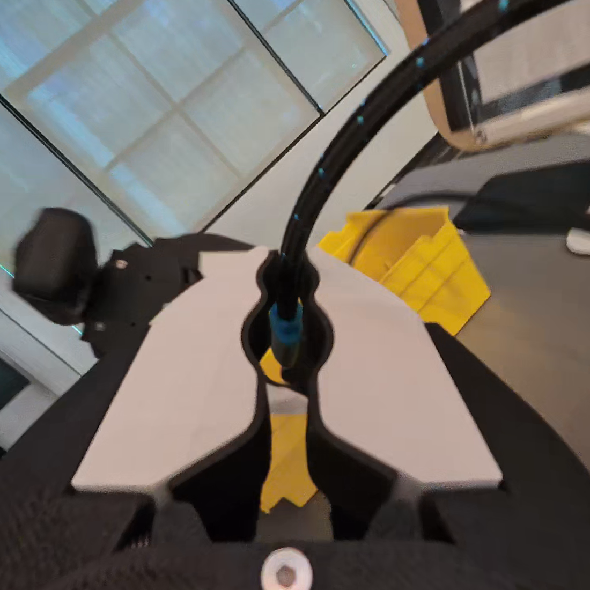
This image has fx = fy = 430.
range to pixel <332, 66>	313 centimetres.
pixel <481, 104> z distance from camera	33 centimetres.
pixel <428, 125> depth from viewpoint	337 centimetres.
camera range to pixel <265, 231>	307 centimetres.
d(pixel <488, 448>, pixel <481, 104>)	34 centimetres.
